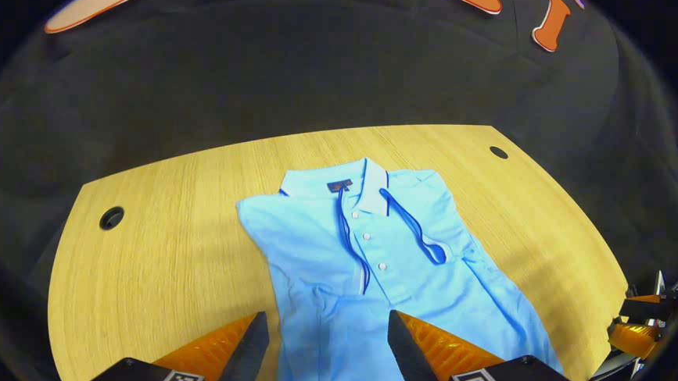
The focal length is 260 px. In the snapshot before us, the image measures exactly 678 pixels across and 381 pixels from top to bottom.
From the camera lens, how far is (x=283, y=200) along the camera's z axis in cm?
34.2

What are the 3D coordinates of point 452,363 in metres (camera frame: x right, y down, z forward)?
(0.050, 0.081, 0.073)

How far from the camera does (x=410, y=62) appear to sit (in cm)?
40.6

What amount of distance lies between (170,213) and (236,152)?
0.615 feet

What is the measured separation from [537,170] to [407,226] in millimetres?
491

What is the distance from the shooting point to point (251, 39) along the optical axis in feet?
0.97

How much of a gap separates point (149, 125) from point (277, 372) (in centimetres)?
48.2

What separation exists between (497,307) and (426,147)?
386mm

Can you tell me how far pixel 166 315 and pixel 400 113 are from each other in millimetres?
591

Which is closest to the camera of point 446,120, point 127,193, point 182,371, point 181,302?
point 182,371

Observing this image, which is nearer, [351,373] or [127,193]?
[351,373]

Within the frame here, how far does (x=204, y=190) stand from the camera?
365mm

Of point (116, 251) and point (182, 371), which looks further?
point (116, 251)

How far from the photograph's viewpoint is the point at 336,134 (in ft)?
1.69

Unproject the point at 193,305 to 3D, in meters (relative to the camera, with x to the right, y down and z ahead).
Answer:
(-0.163, 0.142, 0.216)

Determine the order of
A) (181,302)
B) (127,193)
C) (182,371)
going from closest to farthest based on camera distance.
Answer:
(182,371) < (181,302) < (127,193)

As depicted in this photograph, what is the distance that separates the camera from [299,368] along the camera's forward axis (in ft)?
0.57

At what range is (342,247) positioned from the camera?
0.30 meters

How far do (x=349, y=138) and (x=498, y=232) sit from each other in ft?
1.14

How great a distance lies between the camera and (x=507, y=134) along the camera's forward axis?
67.1 centimetres

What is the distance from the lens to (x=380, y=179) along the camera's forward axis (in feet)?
1.30

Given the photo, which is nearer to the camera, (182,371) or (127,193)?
(182,371)

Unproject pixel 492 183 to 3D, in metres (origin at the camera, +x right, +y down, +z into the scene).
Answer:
(0.308, -0.024, 0.438)
